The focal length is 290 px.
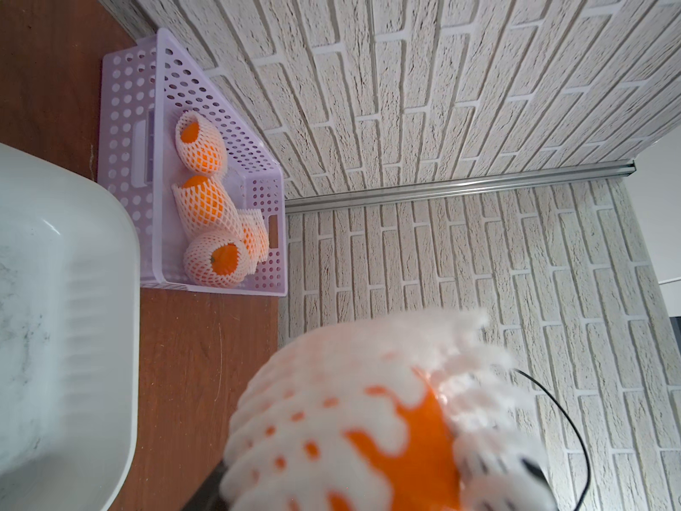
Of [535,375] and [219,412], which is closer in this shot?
[219,412]

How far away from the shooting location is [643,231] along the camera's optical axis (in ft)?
2.171

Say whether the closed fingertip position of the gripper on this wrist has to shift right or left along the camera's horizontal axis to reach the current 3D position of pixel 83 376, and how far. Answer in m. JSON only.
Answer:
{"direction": "left", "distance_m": 0.227}

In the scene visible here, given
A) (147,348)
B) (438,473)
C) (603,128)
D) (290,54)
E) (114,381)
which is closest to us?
(438,473)

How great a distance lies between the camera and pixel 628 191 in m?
0.690

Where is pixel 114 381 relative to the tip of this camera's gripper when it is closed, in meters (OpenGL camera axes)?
(-0.199, -0.049, -0.163)

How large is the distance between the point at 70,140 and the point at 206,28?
22.4 centimetres

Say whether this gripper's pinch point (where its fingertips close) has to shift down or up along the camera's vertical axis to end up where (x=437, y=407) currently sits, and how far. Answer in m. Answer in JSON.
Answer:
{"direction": "up", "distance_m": 0.019}

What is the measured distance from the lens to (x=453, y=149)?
643 millimetres

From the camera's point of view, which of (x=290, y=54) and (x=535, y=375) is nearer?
(x=290, y=54)

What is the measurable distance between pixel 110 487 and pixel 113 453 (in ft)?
0.075

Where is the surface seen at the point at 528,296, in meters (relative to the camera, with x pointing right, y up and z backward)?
(0.466, -0.096, -0.678)

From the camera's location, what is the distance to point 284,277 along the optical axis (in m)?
0.579

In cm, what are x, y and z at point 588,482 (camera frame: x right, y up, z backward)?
(52.8, -45.1, -56.3)

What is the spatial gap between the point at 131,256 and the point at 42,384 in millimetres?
115

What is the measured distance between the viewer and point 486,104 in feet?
1.706

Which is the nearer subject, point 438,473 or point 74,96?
point 438,473

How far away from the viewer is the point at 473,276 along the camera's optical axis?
0.716m

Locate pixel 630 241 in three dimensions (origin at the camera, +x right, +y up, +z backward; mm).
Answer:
(712, 33, -662)

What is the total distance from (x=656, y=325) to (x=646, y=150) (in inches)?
16.52

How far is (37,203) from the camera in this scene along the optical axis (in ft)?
0.814

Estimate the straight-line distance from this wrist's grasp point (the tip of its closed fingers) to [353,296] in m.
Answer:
0.672

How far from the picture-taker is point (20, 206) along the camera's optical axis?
0.794 feet

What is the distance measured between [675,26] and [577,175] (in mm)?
372

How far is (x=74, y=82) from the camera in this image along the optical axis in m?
0.304

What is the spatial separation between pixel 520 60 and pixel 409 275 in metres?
0.466

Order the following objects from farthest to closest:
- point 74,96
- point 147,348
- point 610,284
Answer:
point 610,284 > point 147,348 > point 74,96
